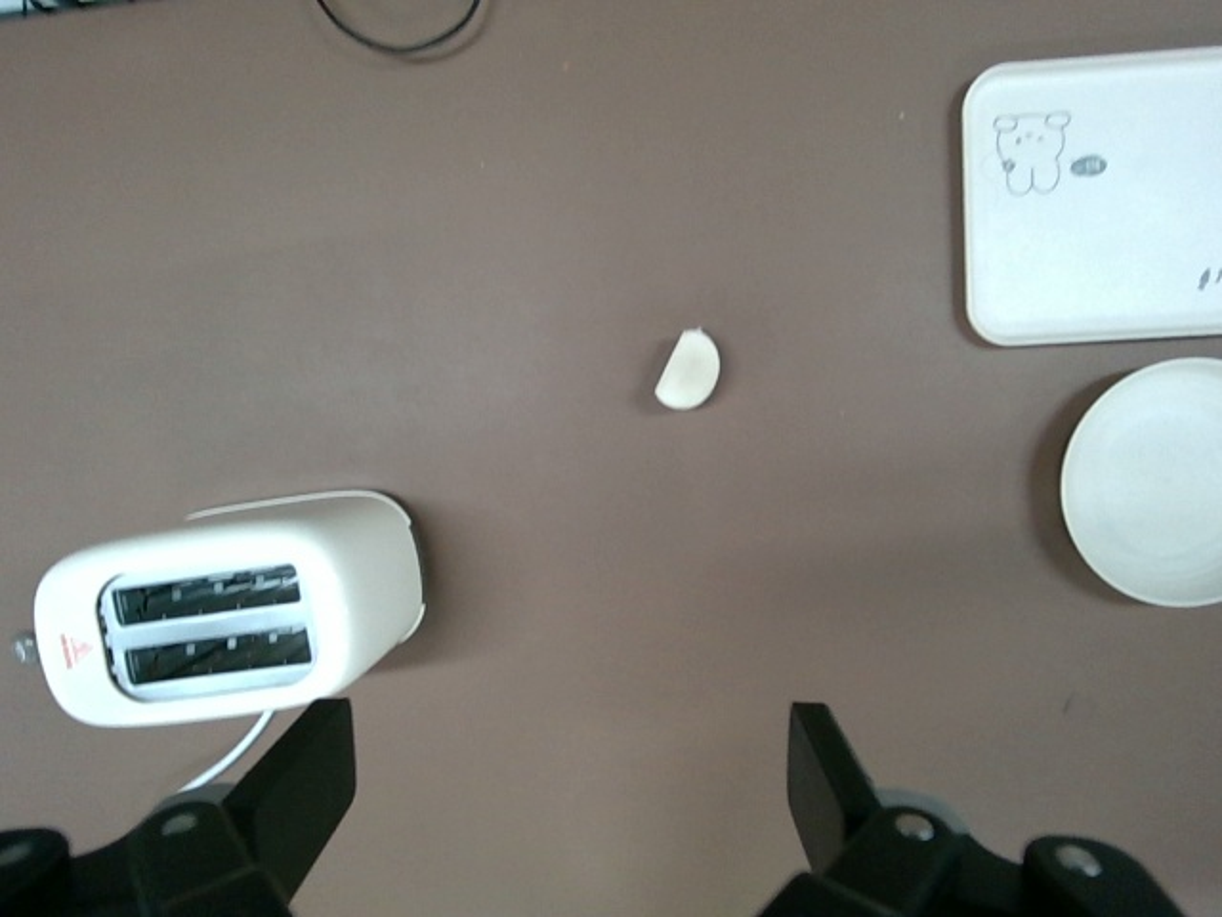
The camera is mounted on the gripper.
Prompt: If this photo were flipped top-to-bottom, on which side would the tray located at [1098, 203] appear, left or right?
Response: Right

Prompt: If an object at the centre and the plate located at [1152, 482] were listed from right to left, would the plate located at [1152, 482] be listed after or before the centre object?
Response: Before

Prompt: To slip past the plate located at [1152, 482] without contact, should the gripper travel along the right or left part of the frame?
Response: Left

